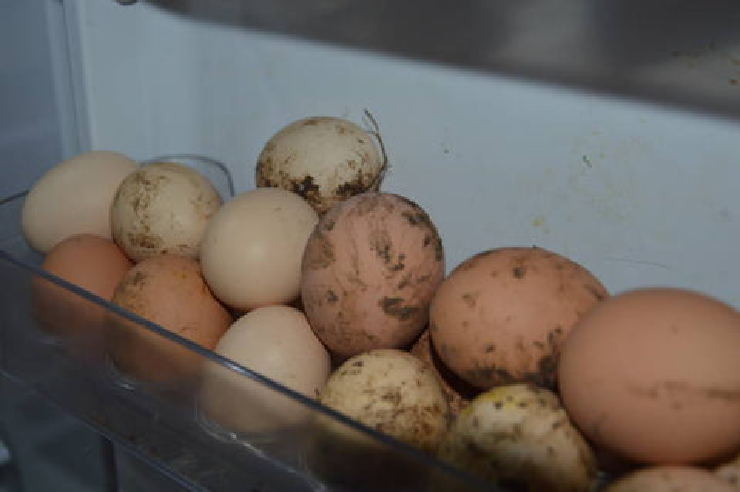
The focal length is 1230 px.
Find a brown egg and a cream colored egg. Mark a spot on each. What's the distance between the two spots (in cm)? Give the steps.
Brown egg: pixel (509, 315), depth: about 37.2 cm
Cream colored egg: pixel (272, 360), depth: about 40.8 cm
Gap across the image: about 7.6 cm
Depth gap = 40.8 - 37.2 = 3.6 cm
Total distance = sqrt(gap across the image^2 + depth gap^2) = sqrt(7.6^2 + 3.6^2) = 8.4 cm
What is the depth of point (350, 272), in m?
0.40
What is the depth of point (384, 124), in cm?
45.8
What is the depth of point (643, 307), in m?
0.35
